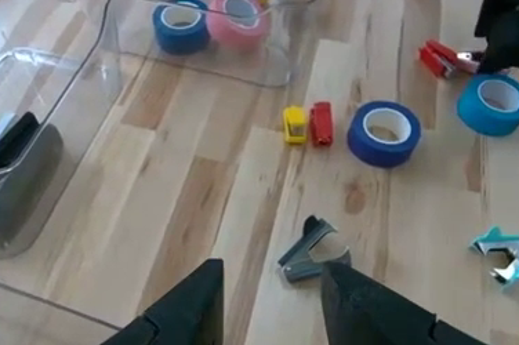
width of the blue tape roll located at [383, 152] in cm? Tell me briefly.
About 6.1 centimeters across.
